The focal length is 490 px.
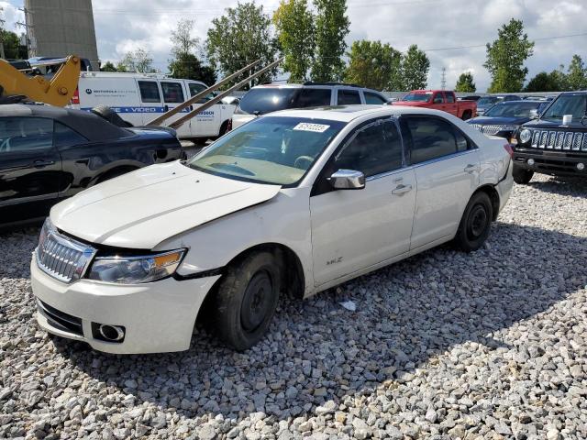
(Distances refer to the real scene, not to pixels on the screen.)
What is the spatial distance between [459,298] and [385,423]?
189cm

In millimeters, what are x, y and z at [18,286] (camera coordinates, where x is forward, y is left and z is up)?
(4355, 2427, -587)

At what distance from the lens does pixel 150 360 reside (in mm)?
3264

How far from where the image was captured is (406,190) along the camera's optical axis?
4.24 metres

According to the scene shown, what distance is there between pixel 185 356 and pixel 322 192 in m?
1.49

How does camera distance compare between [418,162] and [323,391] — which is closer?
[323,391]

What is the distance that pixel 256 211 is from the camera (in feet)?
10.7

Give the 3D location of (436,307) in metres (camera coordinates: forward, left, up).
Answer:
(4.14, -1.20, -0.74)

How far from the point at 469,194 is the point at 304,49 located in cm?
3967

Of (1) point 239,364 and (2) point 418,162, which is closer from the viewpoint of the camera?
(1) point 239,364

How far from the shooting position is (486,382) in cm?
309

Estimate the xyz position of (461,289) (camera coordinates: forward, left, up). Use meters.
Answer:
(4.48, -1.53, -0.63)

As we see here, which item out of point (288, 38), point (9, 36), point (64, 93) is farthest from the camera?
point (9, 36)

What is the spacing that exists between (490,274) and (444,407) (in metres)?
2.27

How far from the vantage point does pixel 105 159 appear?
605 centimetres

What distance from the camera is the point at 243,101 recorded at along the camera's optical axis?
10.1m

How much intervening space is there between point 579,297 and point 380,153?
217cm

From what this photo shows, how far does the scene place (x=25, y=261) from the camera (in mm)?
4957

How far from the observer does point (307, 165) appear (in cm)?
372

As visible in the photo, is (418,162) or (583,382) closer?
(583,382)

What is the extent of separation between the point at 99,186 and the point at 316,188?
1739 mm

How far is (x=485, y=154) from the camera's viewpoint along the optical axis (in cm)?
524

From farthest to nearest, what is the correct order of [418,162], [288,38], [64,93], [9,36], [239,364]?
[9,36], [288,38], [64,93], [418,162], [239,364]
